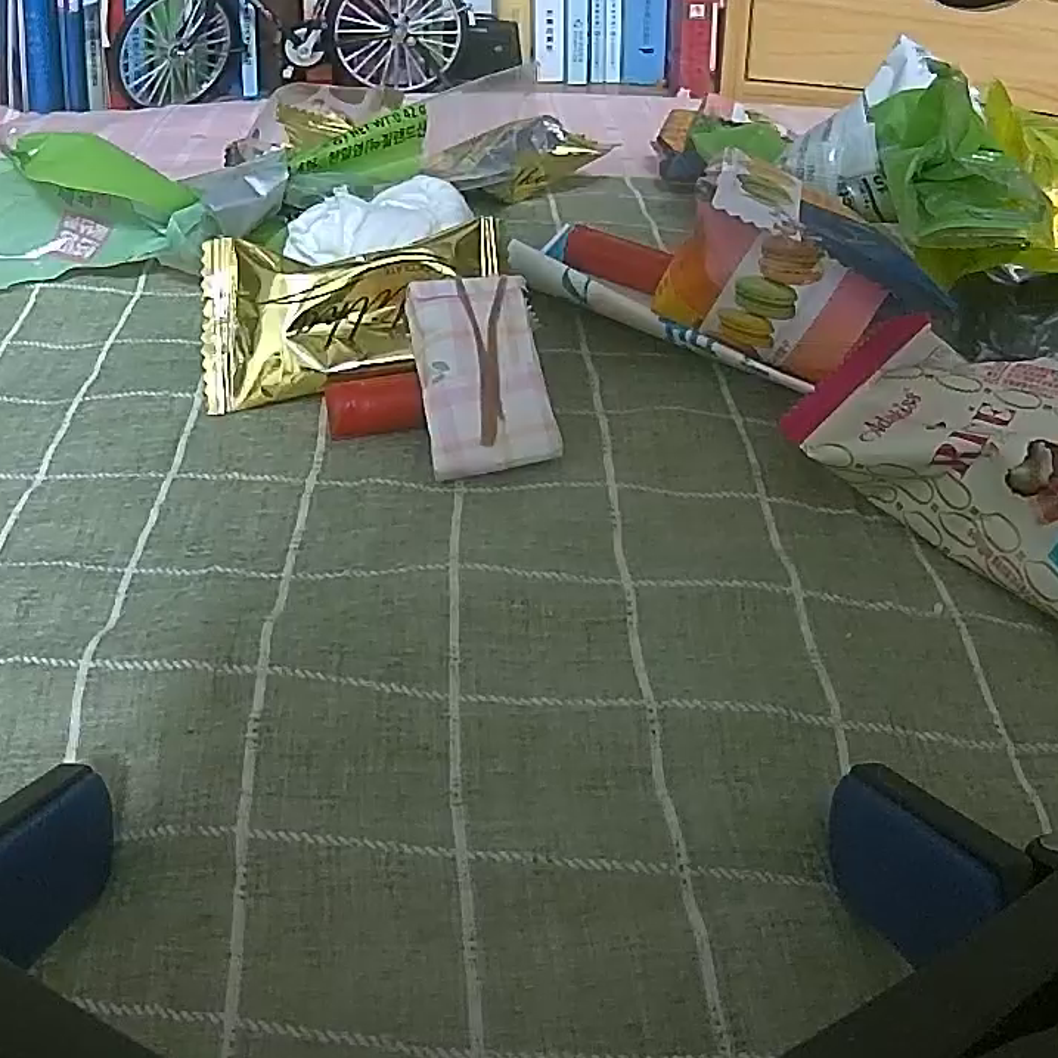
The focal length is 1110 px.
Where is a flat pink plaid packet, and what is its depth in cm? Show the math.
Position in the image: (487, 375)
Endpoints: (419, 384), (540, 365)
Apparent span = sqrt((540 - 419)**2 + (384 - 365)**2) = 122 px
Actual span ~ 2.5 cm
Distance = focal length * actual span / apparent span = 1110 * 2.5 / 122 = 22.7 cm
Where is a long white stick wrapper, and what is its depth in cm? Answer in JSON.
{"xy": [635, 301], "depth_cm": 26.2}
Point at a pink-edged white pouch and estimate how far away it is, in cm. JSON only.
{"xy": [1004, 471], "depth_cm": 18.5}
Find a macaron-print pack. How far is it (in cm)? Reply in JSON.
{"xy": [782, 294], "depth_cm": 21.3}
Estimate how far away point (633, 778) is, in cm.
15.8
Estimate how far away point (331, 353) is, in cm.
23.6
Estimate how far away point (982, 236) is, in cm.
25.6
